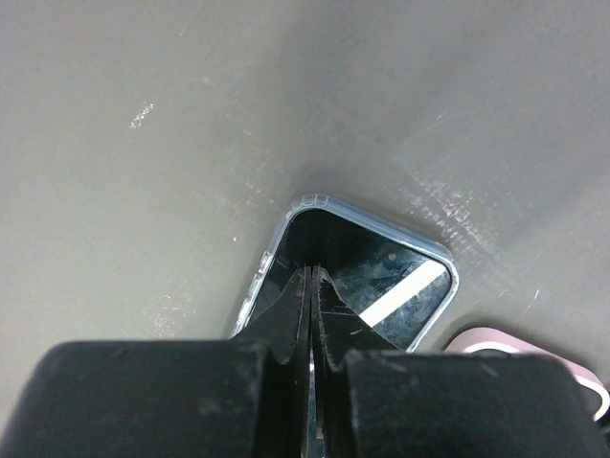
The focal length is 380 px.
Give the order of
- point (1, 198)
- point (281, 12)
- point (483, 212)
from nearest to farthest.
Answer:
point (281, 12) < point (483, 212) < point (1, 198)

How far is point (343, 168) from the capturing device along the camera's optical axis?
14.2cm

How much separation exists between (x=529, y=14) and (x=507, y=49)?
0.011 m

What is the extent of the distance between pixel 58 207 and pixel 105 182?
28 millimetres

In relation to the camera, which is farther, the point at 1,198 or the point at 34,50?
the point at 1,198

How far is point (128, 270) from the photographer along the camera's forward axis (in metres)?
0.173

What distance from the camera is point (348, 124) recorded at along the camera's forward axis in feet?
0.444

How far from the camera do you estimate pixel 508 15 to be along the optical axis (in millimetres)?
116

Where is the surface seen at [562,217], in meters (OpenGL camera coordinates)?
(0.099, 0.005, -0.141)

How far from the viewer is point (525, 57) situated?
120 mm

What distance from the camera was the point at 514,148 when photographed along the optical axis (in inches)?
5.21

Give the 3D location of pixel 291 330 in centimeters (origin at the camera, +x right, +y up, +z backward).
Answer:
(-0.3, -2.3, -8.5)

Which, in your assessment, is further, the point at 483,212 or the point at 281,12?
the point at 483,212

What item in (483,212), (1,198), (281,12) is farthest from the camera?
(1,198)

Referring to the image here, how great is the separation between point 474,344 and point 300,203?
0.309 ft

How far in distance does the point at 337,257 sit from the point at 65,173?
0.118 metres

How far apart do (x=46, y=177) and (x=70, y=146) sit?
0.020 m

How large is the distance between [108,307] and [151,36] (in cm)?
12.6

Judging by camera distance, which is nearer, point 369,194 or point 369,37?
point 369,37

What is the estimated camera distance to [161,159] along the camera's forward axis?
0.149 meters

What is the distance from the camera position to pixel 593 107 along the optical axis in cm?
12.4

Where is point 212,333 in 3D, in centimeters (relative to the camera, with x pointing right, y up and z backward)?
(-4.6, -5.2, -18.4)

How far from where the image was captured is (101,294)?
0.181 metres
